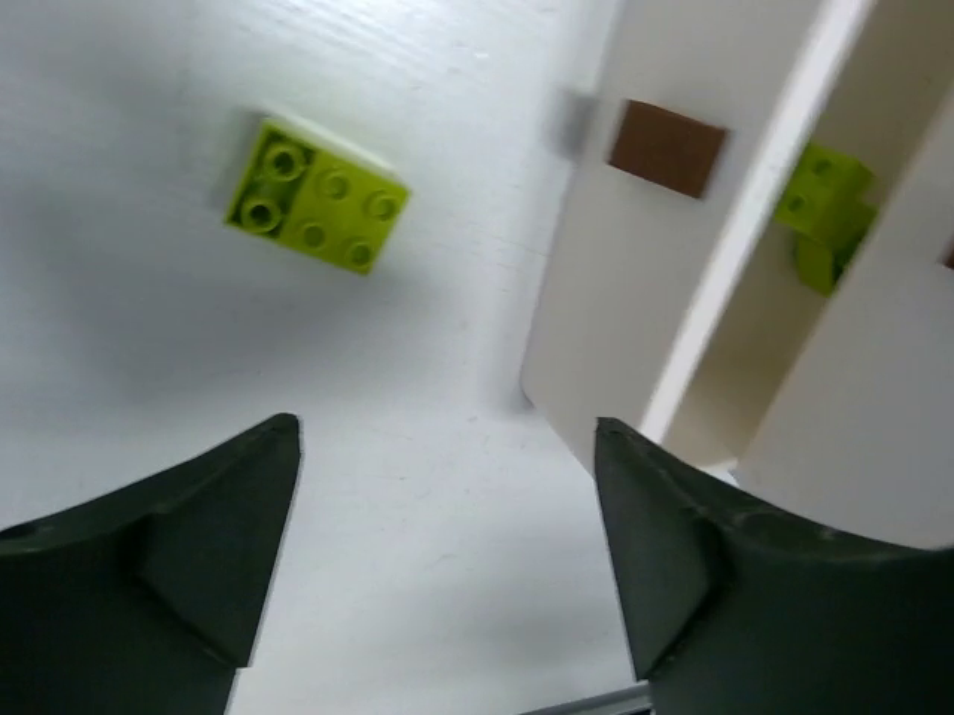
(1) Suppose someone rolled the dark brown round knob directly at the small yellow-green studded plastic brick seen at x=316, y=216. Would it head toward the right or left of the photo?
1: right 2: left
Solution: 2: left
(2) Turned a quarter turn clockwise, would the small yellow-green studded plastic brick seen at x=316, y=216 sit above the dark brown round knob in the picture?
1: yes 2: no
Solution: 1: yes
